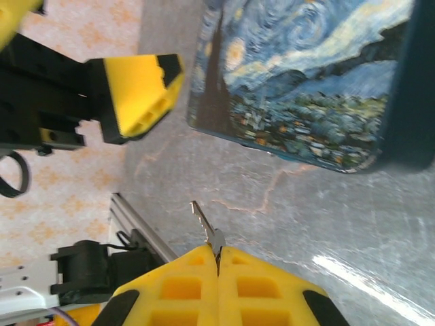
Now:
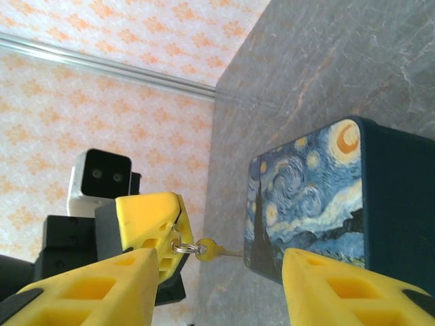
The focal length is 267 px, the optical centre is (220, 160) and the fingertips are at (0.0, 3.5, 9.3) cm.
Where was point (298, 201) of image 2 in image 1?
[284, 28]
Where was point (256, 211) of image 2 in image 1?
[211, 54]
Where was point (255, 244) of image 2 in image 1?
[204, 98]
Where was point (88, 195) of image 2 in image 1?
out of view
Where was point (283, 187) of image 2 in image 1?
[260, 12]
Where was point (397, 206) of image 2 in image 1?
out of view
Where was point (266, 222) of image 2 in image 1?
[225, 66]
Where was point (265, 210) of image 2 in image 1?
[225, 50]
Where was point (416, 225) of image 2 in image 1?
out of view
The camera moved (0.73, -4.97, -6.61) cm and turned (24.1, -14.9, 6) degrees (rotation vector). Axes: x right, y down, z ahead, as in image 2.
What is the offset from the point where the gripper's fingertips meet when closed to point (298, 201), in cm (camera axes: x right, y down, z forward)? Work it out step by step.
Match in image 1: (284, 28)
Lens distortion: small
Corrected for the turn = (284, 28) rotated by (-24.1, 14.9, -6) degrees = (344, 135)
Disparity in y = 135 - 201 = -66 px
Pixels from centre = 135 - 160 = -25 px
Depth = (focal length · move down - pixels from centre · move ahead) / disparity = (267 · (-4.97) - (-25) · (-6.61)) / (-66) = (-1326.99 - 165.25) / (-66) = -1492.24 / (-66) = 22.6 cm
Right of the camera = (x - centre x) · depth / focal length = (298 - 220) · 22.6 / 267 = 6.6 cm
Down from the camera = (y - centre y) · depth / focal length = (201 - 160) · 22.6 / 267 = 3.5 cm
Offset = (right, down, depth) - fingertips = (6.6, 3.5, 22.6) - (0.0, 3.5, 9.3) = (6.6, 0.0, 13.3) cm
Is that point where the fingertips would close? no
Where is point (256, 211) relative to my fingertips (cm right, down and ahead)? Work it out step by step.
Match in image 1: (211, 54)
Lens distortion: small
Corrected for the turn = (211, 54) rotated by (-24.1, 14.9, -6) degrees = (276, 169)
Disparity in y = 169 - 211 = -42 px
Pixels from centre = 169 - 160 = 9 px
Depth = (focal length · move down - pixels from centre · move ahead) / disparity = (267 · (-4.97) - 9 · (-6.61)) / (-42) = (-1326.99 - (-59.49)) / (-42) = -1267.5 / (-42) = 30.2 cm
Right of the camera = (x - centre x) · depth / focal length = (256 - 220) · 30.2 / 267 = 4.1 cm
Down from the camera = (y - centre y) · depth / focal length = (211 - 160) · 30.2 / 267 = 5.8 cm
Offset = (right, down, depth) - fingertips = (4.1, 5.8, 30.2) - (0.0, 3.5, 9.3) = (4.1, 2.3, 20.9) cm
Is that point where the fingertips would close? no
